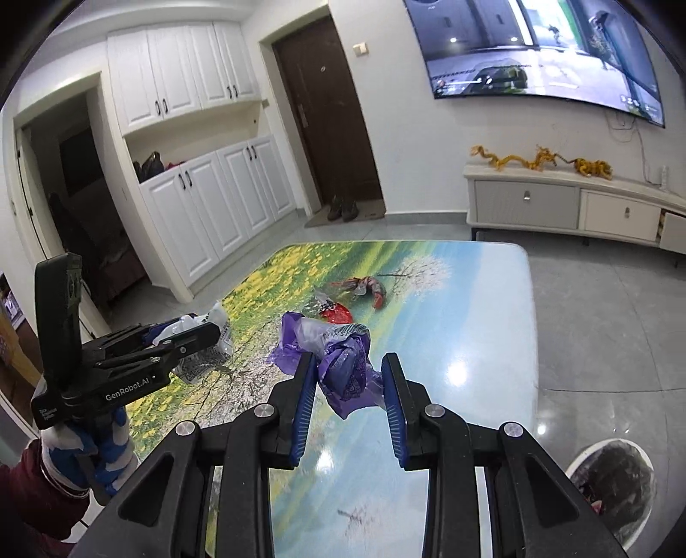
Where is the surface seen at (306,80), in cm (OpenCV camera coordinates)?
(-40.1, -200.5, 190.4)

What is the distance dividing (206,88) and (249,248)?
59.17 inches

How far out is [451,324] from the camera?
0.313 meters

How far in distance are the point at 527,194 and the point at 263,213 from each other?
2099 millimetres

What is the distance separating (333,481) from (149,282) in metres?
3.237

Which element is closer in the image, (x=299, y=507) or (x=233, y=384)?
(x=299, y=507)

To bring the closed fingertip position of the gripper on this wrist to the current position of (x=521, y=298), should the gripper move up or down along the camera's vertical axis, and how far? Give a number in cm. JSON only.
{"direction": "up", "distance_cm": 2.8}

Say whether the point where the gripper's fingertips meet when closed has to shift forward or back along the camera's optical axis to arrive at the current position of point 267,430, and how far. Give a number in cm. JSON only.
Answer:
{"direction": "back", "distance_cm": 5.8}

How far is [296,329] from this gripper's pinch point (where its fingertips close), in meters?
0.033

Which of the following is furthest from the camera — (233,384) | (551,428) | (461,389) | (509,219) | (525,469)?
(509,219)

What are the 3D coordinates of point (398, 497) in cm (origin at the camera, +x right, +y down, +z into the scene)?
(4.0, 16.8, 16.7)

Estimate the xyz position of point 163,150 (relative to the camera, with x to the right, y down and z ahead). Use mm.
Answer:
(-1456, -1114, 1481)

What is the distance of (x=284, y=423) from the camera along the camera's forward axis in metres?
0.073

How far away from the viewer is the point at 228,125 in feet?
6.342

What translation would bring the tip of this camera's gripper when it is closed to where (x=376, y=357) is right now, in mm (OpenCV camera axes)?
(31, 40, 175)

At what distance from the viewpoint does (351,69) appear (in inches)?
48.20

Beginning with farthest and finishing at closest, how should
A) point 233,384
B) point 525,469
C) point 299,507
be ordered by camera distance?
point 233,384
point 299,507
point 525,469

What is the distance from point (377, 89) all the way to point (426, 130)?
399 millimetres

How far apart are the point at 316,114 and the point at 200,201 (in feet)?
4.480

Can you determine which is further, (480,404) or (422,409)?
(480,404)

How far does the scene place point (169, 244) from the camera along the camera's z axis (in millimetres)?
1521

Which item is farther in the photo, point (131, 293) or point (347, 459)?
point (131, 293)

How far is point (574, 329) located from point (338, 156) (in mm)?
2331

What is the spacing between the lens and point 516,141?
41.95 inches

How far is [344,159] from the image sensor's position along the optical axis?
2.290 m

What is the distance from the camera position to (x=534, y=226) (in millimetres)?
1080

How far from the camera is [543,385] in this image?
0.593 meters
